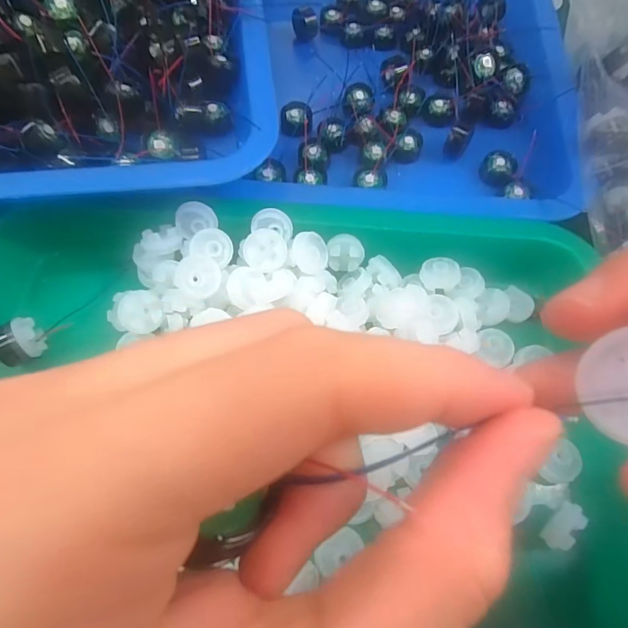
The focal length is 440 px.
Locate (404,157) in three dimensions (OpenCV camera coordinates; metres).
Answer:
(0.059, -0.103, 0.289)

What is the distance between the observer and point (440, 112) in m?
0.301

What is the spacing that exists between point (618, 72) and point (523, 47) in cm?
7.2

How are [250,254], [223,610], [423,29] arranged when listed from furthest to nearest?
1. [423,29]
2. [250,254]
3. [223,610]

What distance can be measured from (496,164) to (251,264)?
175mm

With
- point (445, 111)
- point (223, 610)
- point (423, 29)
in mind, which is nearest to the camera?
point (223, 610)

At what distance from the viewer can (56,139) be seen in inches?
8.70

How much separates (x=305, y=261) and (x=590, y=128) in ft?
0.606

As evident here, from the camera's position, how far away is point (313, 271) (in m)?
0.223

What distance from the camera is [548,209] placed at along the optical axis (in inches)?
9.59

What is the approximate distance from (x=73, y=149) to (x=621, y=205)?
0.292m

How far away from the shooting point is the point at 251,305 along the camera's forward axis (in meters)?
0.211

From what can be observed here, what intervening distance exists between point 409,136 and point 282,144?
83mm

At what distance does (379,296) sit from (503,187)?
11.9 centimetres

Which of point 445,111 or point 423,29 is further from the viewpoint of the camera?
point 423,29

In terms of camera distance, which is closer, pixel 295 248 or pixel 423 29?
pixel 295 248

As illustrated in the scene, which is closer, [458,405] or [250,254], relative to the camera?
[458,405]

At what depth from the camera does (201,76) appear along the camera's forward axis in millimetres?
254

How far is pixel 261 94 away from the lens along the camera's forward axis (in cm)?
23.2

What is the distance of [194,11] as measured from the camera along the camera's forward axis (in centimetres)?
24.8

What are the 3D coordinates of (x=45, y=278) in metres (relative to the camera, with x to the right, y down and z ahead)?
(-0.150, -0.020, 0.246)

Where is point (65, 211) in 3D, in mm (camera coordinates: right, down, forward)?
(-134, -55, 237)

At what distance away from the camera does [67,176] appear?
21.2 centimetres
